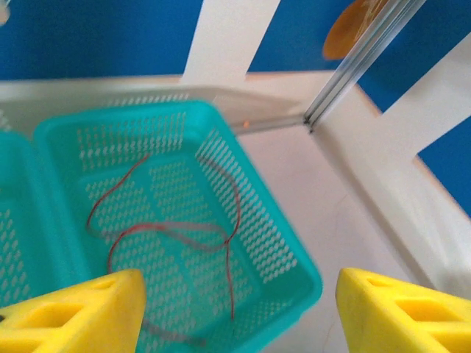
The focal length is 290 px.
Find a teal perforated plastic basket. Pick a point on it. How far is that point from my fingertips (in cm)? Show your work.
Where the fingertips would meet: pixel (240, 283), depth ~ 9.4 cm
Teal perforated plastic basket: pixel (89, 148), depth ~ 41.4 cm
Ahead = object depth - fingertip depth = 41.4 - 9.4 = 32.0 cm
Right of the fingertips ~ -21.2 cm
Down from the fingertips ~ -7.4 cm
Total distance = sqrt(ahead**2 + right**2 + down**2) = sqrt(32.0**2 + (-21.2)**2 + (-7.4)**2) = 39.1 cm
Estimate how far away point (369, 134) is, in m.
0.662
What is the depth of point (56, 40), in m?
0.328
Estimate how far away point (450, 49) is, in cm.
50.5
